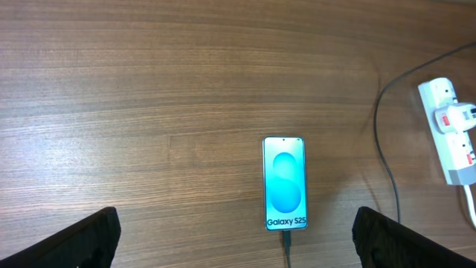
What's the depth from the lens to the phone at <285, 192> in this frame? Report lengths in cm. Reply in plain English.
Relative to the camera, the phone at <285, 192> sits at a depth of 38.3 cm.
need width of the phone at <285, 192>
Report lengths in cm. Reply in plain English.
From the image, the width of the phone at <285, 192> is estimated at 7.0 cm.
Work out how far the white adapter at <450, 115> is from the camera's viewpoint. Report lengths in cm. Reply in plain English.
The camera sees the white adapter at <450, 115> at a depth of 42.3 cm.
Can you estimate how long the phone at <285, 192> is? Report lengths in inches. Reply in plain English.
The estimate for the length of the phone at <285, 192> is 5.7 in.
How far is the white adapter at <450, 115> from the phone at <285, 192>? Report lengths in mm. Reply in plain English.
Straight-line distance, the white adapter at <450, 115> to the phone at <285, 192>: 330 mm.
